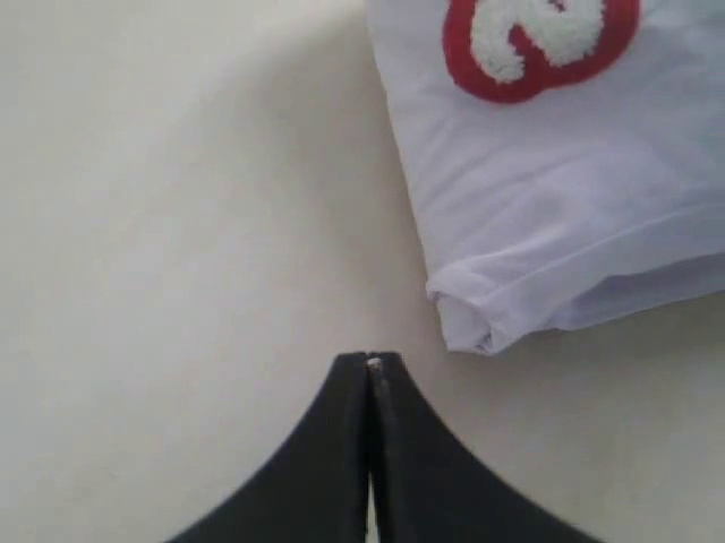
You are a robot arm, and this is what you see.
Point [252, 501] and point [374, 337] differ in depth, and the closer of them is point [252, 501].
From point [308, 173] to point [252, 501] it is 8.5 inches.
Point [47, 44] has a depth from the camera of 11.9 inches.
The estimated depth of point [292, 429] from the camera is 9.1 inches.
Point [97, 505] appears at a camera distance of 8.8 inches.
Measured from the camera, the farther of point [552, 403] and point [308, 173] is point [308, 173].
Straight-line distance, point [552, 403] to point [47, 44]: 12.2 inches.
